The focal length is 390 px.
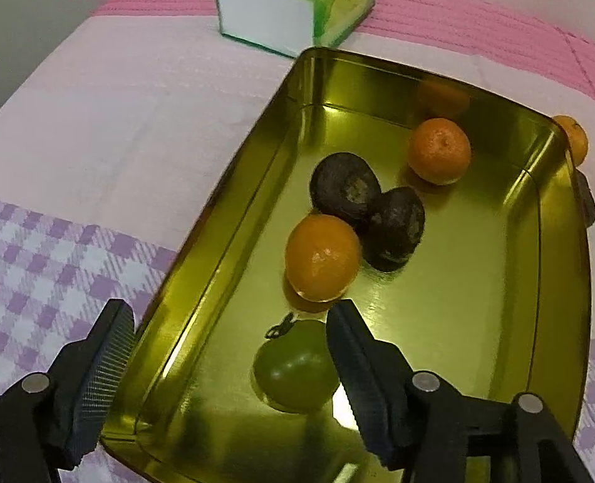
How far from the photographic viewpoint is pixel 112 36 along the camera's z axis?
12.21 inches

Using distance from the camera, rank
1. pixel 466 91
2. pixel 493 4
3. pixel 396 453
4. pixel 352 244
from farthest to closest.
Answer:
pixel 493 4, pixel 466 91, pixel 352 244, pixel 396 453

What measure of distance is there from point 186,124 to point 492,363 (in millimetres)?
238

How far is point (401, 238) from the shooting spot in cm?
18.0

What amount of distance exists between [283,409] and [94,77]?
0.976 ft

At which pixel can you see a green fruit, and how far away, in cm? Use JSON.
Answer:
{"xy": [292, 366], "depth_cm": 14.2}

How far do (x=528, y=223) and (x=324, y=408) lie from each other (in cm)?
16.5

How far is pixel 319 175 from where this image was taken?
0.189 m

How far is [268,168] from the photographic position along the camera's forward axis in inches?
8.55

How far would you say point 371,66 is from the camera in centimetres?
21.4

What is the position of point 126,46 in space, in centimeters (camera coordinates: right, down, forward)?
(-15.3, -18.1, 29.9)

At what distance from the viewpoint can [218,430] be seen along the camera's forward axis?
0.512 ft

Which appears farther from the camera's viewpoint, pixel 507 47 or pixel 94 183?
pixel 507 47

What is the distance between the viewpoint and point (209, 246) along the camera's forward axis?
0.167 m

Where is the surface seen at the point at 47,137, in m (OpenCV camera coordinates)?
(-0.188, -0.078, 0.240)

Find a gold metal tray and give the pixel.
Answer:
[564, 282]

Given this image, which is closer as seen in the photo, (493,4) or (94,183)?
(94,183)

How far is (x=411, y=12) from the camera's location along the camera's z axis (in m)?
0.339

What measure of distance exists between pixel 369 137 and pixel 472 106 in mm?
71
